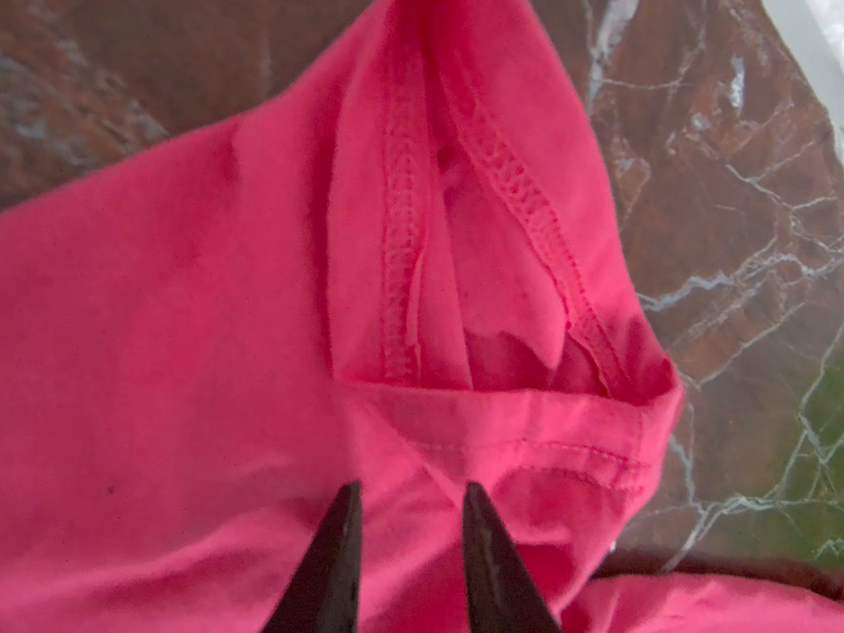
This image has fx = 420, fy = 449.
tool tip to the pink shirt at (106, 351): 7 cm
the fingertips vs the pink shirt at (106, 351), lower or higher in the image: lower
